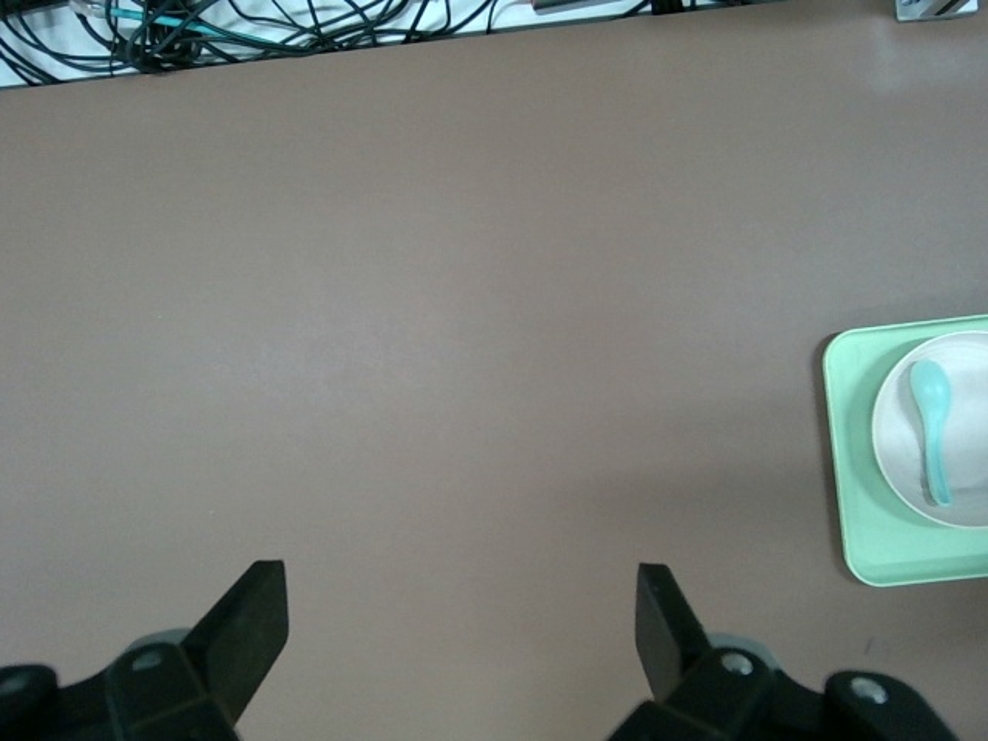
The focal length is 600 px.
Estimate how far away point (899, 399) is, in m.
0.606
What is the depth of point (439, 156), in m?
0.634
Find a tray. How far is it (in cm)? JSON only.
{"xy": [893, 547], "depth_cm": 61.6}
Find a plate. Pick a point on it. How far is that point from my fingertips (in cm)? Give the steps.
Where the fingertips would meet: pixel (461, 603), depth ≈ 16.4 cm
Plate: pixel (962, 351), depth ≈ 60.3 cm
Ahead = object depth - fingertip depth = 60.3 - 16.4 = 43.9 cm
Right of the fingertips ≈ 48.2 cm
Down from the fingertips ≈ -8.9 cm
Total distance = sqrt(ahead^2 + right^2 + down^2) = sqrt(43.9^2 + 48.2^2 + (-8.9)^2) = 65.8 cm
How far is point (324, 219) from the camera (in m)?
0.637
